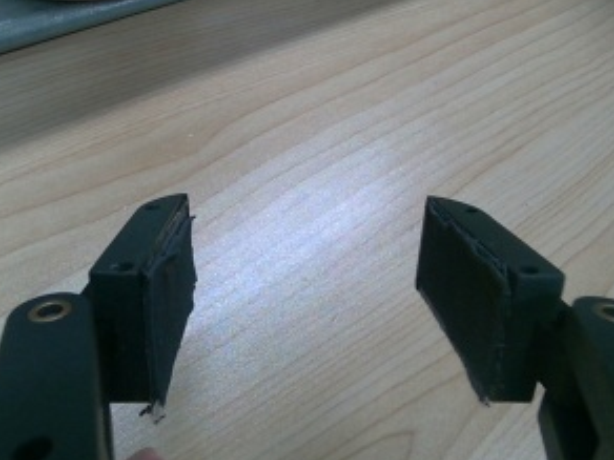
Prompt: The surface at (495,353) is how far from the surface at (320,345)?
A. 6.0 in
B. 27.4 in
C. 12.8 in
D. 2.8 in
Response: D

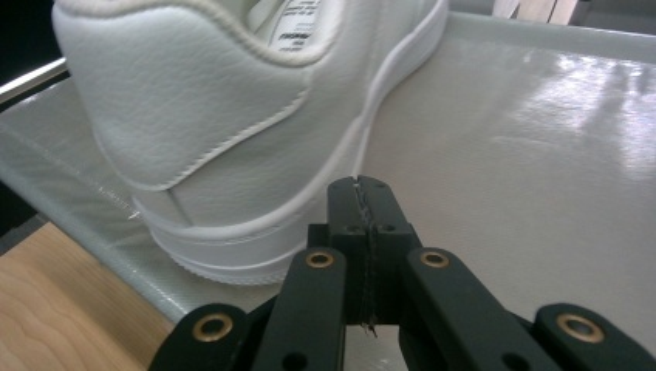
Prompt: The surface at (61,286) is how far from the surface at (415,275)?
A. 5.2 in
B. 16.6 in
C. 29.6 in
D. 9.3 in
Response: B

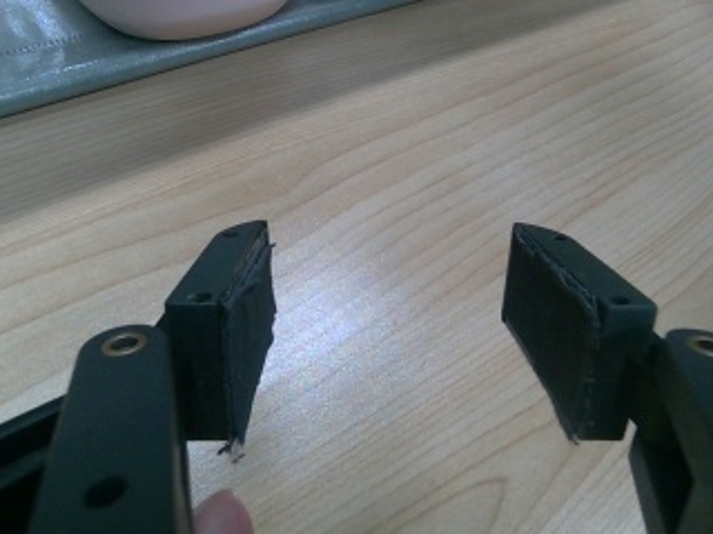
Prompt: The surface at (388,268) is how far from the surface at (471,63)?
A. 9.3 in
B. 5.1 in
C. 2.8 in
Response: B

